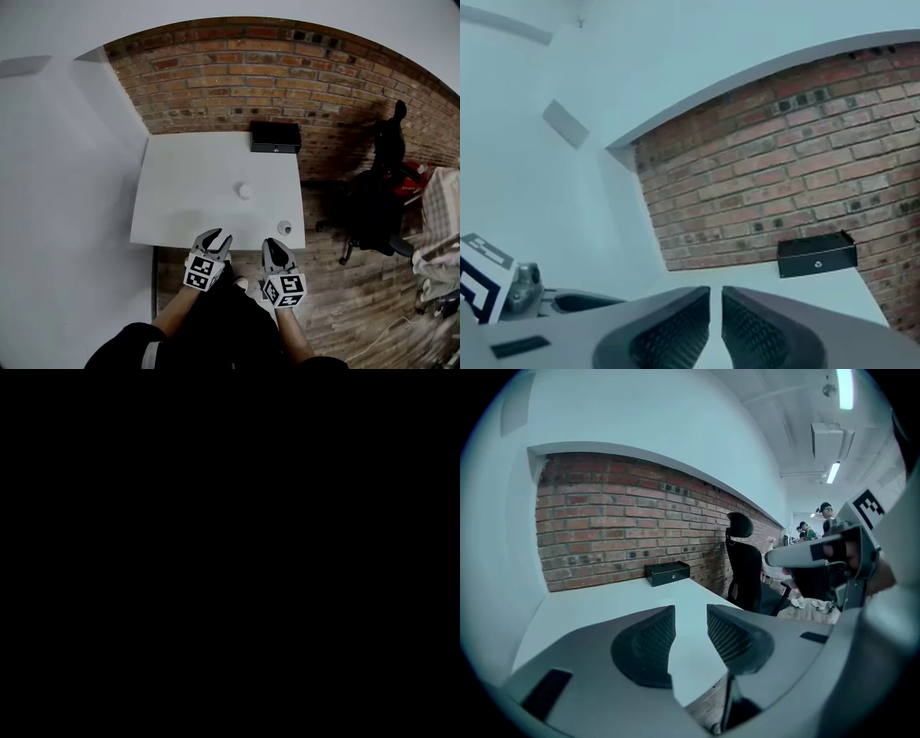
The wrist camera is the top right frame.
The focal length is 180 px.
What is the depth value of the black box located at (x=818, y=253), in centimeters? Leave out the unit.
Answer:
42.6
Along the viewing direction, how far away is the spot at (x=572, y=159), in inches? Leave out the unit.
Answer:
32.0
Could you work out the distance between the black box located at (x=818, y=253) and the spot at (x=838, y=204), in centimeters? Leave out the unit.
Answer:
21.2
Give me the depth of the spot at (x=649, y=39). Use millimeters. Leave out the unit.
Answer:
670
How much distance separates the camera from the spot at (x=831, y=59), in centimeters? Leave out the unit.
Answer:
47.9
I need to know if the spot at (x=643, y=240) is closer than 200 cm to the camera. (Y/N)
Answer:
Y.
